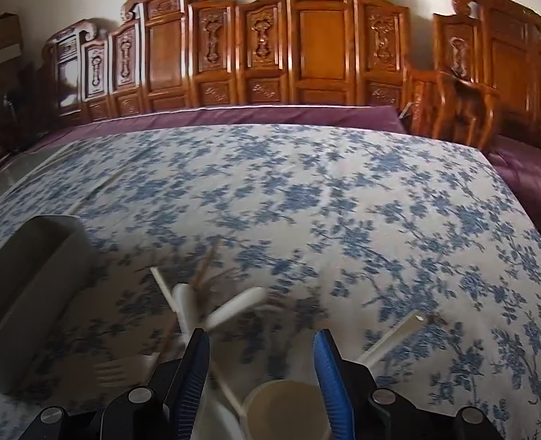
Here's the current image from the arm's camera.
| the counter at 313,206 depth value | 37 cm |
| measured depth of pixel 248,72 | 119 cm |
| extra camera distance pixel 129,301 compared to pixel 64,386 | 8 cm |
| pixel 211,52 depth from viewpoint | 118 cm |
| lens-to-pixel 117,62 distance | 129 cm |
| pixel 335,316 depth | 24 cm |
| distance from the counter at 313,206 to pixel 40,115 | 201 cm |
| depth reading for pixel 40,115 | 148 cm |
